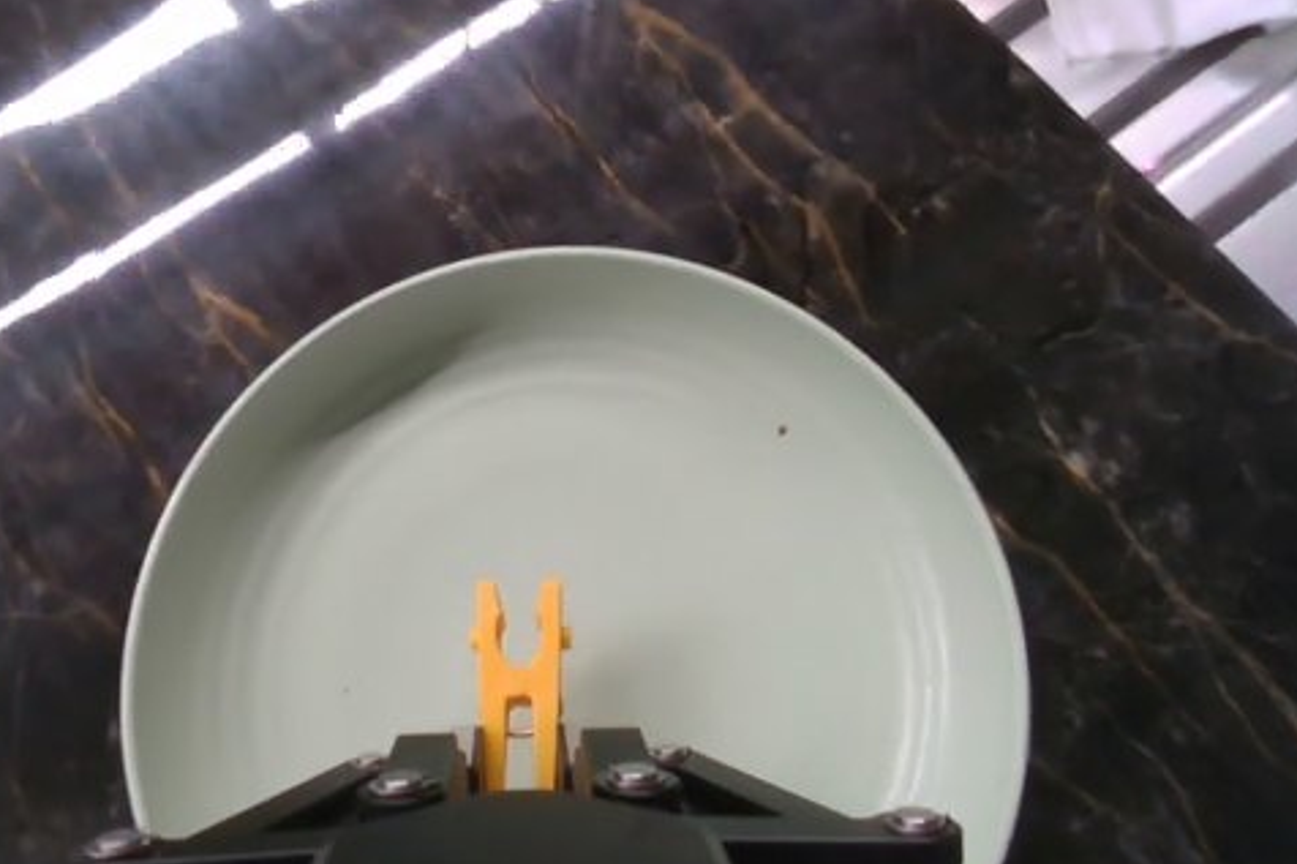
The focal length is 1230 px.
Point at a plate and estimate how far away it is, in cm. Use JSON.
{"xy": [570, 415], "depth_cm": 31.2}
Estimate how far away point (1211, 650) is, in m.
0.30
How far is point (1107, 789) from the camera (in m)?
0.29
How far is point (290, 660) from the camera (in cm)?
29.6
